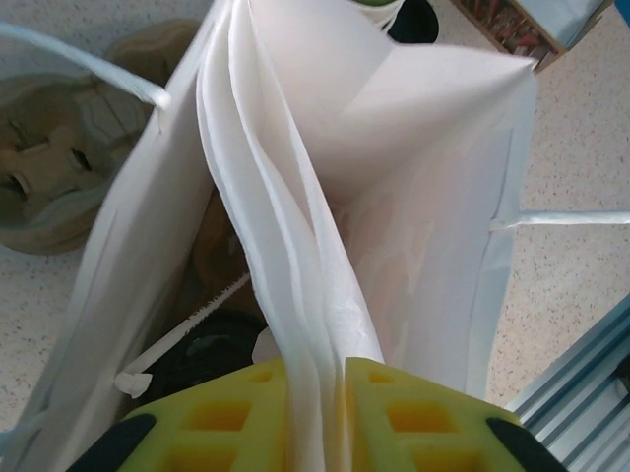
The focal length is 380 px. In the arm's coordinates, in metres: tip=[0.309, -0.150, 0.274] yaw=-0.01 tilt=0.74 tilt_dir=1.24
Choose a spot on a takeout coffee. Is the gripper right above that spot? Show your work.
Takeout coffee: pixel (209, 352)
Spot straight below the gripper: (320, 376)
Error right in the picture ≈ -0.027 m
Error up in the picture ≈ -0.003 m
Picture right, in the arm's axes = (cos(yaw), sin(yaw)) = (cos(-0.01), sin(-0.01)) = (1.000, -0.010)
Picture up, in the arm's axes = (-sin(yaw), cos(yaw)) = (0.010, 1.000)
Move = error right * picture right + error up * picture up = -0.027 * (1.000, -0.010) + (-0.003) * (0.010, 1.000) = (-0.027, -0.003) m
Target = tip + move = (0.309, -0.150) + (-0.027, -0.003) = (0.282, -0.153) m
Distance to move = sqrt((-0.027)^2 + (-0.003)^2) = 0.027 m
Lined up (within 0.02 m)? 0.027 >= 0.02, so no
